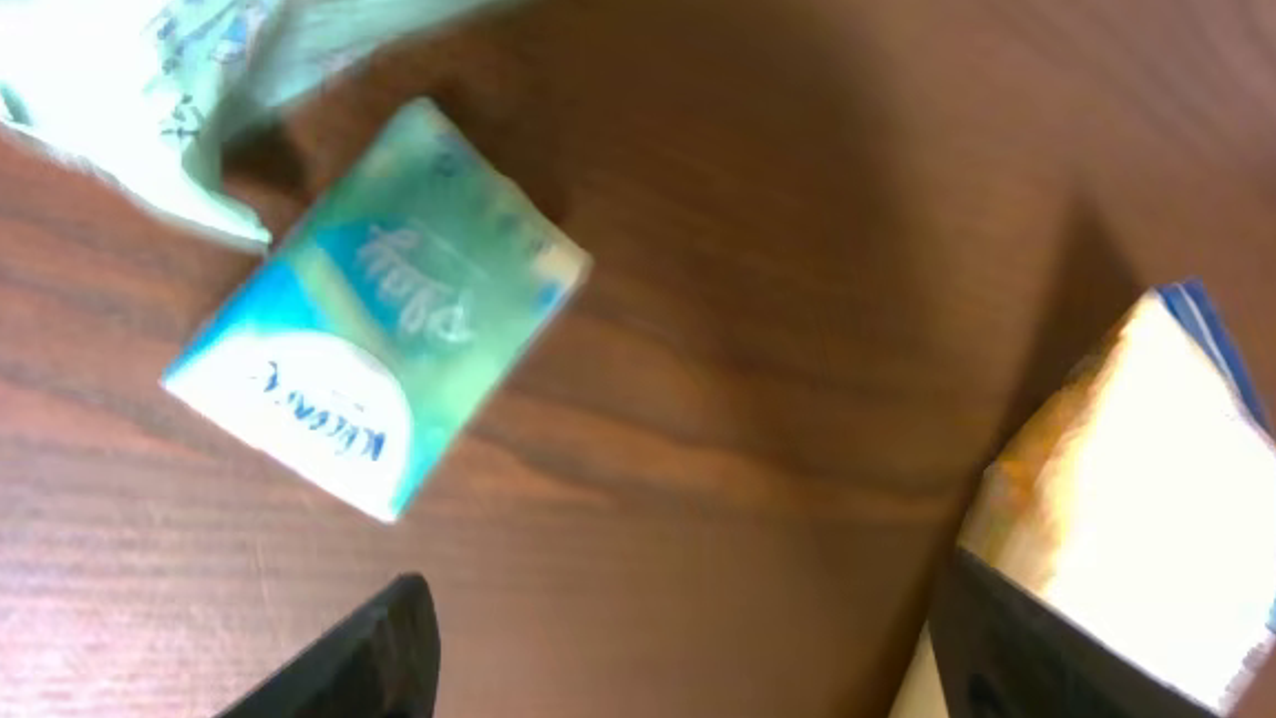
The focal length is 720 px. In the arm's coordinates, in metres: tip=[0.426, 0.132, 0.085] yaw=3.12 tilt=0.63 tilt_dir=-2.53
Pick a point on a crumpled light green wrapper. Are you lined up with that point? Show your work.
Crumpled light green wrapper: at (251, 54)
Going straight down, the gripper lands at: (472, 477)
Error right in the image ≈ -0.045 m
Error up in the image ≈ 0.083 m
Image right, in the arm's axes = (cos(yaw), sin(yaw)) = (cos(3.12), sin(3.12)) = (-1.000, 0.022)
Image up, in the arm's axes = (-sin(yaw), cos(yaw)) = (-0.022, -1.000)
Move = error right × image right + error up × image up = -0.045 × (-1.000, 0.022) + 0.083 × (-0.022, -1.000) = (0.043, -0.084) m
New position = tip + move = (0.426, 0.132) + (0.043, -0.084) = (0.469, 0.048) m
Length of the move = √(0.043² + (-0.084)²) = 0.094 m
Lined up (within 0.02 m)? 0.094 ≥ 0.02, so no
